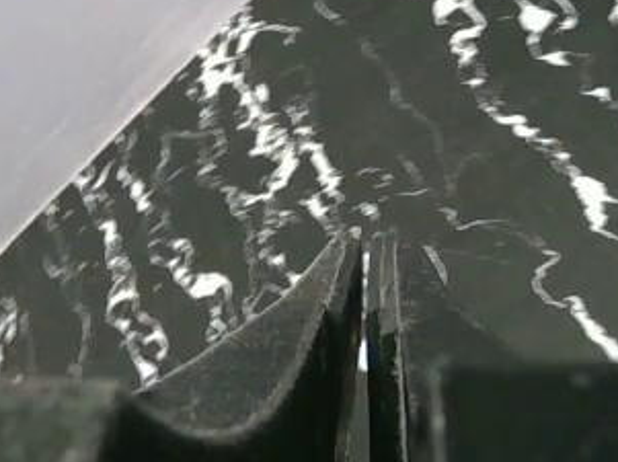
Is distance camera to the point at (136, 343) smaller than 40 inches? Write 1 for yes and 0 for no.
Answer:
1
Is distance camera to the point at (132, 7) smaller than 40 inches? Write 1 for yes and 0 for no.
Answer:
1
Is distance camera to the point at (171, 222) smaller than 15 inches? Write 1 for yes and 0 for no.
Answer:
0
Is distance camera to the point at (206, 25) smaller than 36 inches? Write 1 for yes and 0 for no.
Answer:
1
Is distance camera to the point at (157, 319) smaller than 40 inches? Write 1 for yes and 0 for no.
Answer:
1
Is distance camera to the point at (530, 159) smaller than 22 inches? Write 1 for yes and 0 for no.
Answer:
1
